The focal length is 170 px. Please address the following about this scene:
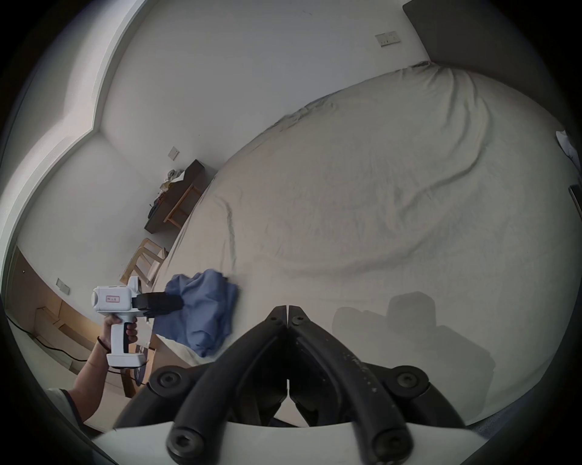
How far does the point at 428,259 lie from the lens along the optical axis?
153mm

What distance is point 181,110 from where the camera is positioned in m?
1.101

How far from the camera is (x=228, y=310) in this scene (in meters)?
0.286

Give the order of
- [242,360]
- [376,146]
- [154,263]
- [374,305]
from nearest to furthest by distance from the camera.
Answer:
[242,360] < [374,305] < [376,146] < [154,263]

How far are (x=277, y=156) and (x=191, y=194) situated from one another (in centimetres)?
118.1

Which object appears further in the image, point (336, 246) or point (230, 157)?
point (230, 157)

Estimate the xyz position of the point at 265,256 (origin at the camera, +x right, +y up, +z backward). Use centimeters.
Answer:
(-4.8, -4.4, -32.3)

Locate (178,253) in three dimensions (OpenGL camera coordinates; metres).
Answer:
(-0.561, -0.104, -0.733)

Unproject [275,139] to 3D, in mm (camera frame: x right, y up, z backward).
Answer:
(-86, 520, -866)

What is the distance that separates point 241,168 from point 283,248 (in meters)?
0.754

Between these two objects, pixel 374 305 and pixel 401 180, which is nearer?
pixel 374 305

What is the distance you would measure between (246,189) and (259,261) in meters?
0.380

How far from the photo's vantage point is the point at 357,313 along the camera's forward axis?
0.562 ft

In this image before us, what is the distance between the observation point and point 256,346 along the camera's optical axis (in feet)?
0.209

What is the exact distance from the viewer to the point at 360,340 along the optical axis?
0.151m

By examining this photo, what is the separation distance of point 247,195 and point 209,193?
616 mm

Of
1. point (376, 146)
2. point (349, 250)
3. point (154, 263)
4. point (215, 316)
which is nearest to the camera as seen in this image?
point (349, 250)

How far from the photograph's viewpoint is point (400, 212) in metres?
0.207

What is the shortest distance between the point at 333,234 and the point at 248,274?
0.180 metres

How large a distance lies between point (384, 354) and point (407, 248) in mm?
123

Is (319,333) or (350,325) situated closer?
(319,333)

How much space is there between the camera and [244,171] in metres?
0.818

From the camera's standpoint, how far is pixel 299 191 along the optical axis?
0.388m
